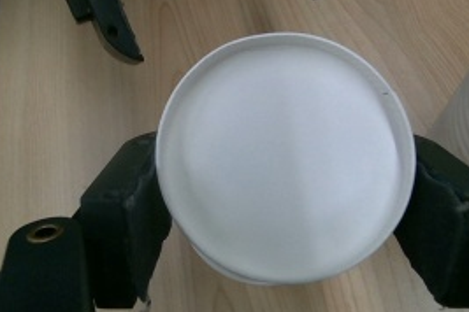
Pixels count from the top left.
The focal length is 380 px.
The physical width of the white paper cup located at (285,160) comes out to 0.054m.
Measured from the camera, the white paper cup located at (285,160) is 0.082m away.
